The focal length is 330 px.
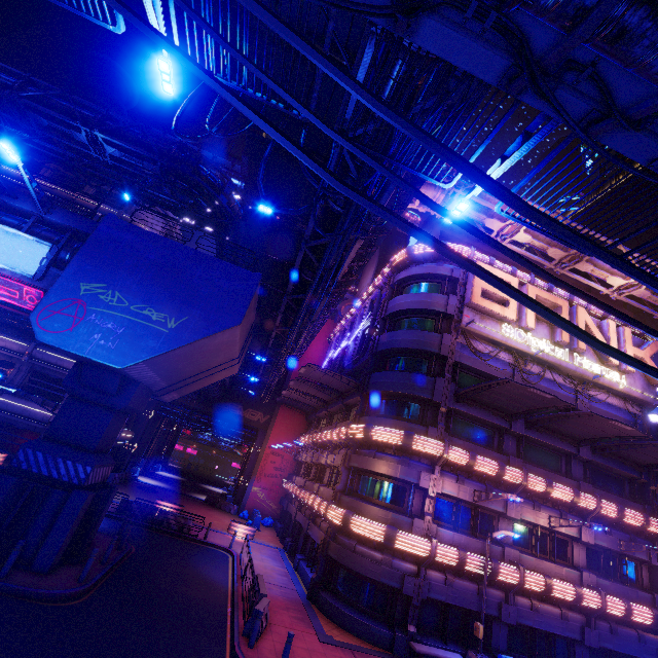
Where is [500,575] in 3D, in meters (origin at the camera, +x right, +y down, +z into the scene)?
(8.43, 12.13, 16.20)

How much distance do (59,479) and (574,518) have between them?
26.4m

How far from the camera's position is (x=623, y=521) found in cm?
1938

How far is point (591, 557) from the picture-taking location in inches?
764

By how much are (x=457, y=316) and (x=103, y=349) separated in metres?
19.4

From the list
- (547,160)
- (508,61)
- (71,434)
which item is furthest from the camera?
(71,434)

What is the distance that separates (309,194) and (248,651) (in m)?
19.4

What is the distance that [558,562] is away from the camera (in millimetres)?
18469

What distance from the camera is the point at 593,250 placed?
1042 mm

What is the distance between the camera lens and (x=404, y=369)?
70.0 ft

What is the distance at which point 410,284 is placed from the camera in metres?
24.7

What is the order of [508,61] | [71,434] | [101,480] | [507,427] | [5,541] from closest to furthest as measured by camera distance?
[508,61], [5,541], [71,434], [101,480], [507,427]

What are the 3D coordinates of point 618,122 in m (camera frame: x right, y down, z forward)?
(4.13, -2.94, 4.69)

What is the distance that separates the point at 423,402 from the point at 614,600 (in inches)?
543

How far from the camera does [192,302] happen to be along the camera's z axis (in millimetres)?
14391

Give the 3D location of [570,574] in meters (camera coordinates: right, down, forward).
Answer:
(13.18, 13.40, 17.98)

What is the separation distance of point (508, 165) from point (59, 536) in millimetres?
18612

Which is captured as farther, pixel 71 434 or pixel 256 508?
pixel 256 508

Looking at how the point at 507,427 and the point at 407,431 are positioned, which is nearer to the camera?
the point at 407,431

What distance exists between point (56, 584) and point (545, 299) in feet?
94.3

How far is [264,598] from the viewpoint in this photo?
533 inches

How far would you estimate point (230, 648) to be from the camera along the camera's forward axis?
11.5 meters

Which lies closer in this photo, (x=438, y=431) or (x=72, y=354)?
(x=72, y=354)
